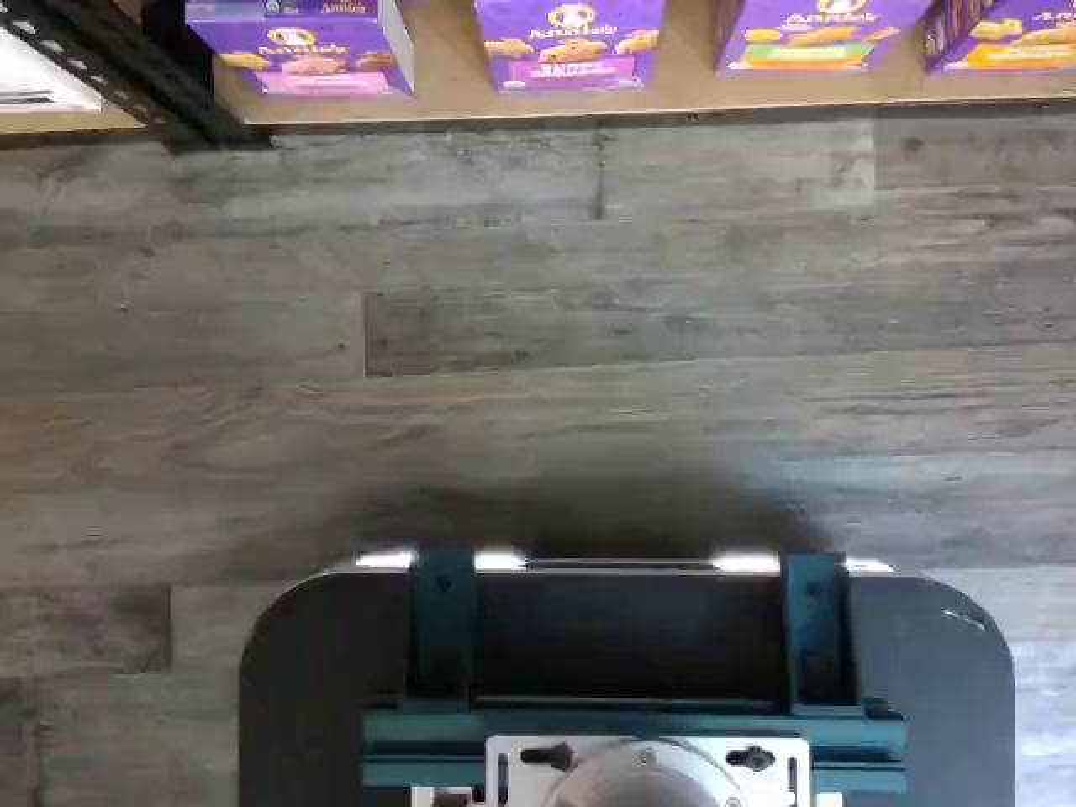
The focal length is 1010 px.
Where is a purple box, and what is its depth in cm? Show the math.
Location: (290, 46)
Edge pixels: (210, 47), (411, 47)
Apparent size = 411 - 210 = 201 px
True size ~ 16.6 cm
Depth = focal length * true size / apparent size = 1010 * 16.6 / 201 = 83.4 cm
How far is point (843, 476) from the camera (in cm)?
98.0
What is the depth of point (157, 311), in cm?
100.1
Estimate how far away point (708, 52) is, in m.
0.919
